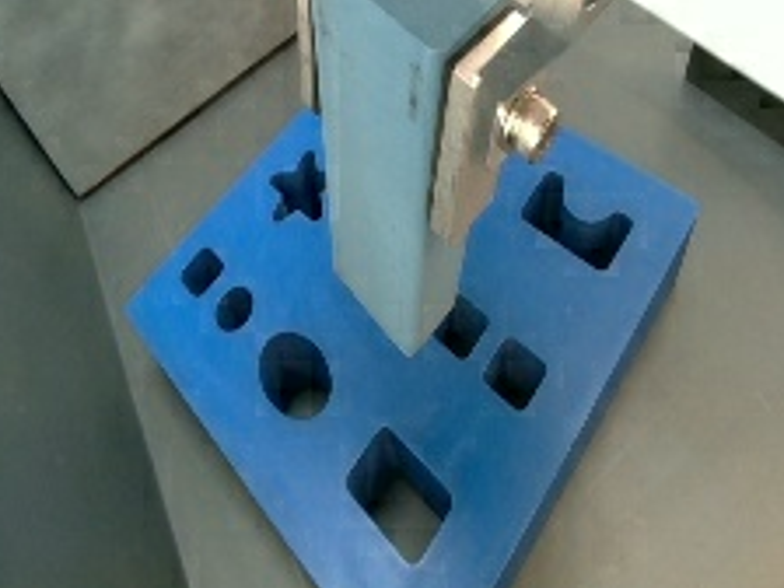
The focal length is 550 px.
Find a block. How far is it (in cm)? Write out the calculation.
Pixel: (411, 491)
Endpoints: (184, 245), (573, 461)
Span in pixels = sqrt((573 - 184)**2 + (461 - 245)**2) = 445 px
Physical span ~ 23.4 cm
Distance = focal length * physical span / span in pixels = 550 * 23.4 / 445 = 28.9 cm
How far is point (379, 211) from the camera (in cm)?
16.6
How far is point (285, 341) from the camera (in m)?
0.30
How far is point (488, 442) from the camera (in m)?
0.24
